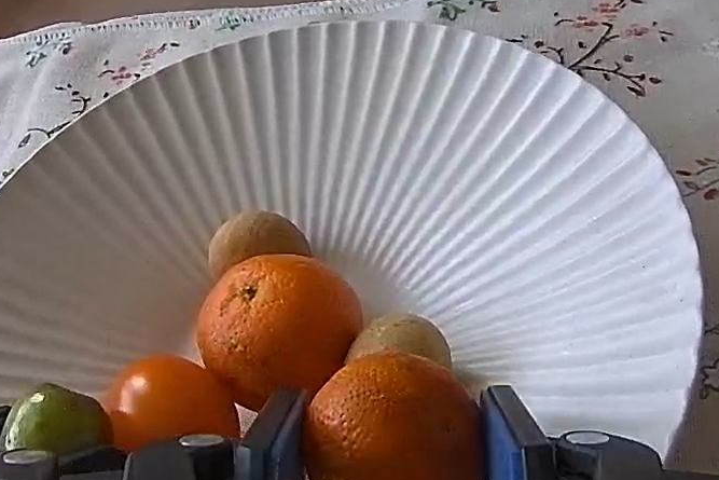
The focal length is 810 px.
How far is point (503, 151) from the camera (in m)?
0.223
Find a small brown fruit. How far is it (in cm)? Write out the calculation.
Pixel: (258, 231)
Opposite edges: (208, 251), (299, 228)
Size in pixels = √((299 - 208)² + (251 - 228)²) = 94 px
Real size ≈ 2.7 cm
Depth = focal length · real size / size in pixels = 810 · 2.7 / 94 = 23.3 cm
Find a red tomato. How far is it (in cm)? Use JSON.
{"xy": [162, 397], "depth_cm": 18.0}
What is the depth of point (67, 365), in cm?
21.4
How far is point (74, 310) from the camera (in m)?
0.226
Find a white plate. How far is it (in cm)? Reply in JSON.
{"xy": [480, 192], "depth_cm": 22.3}
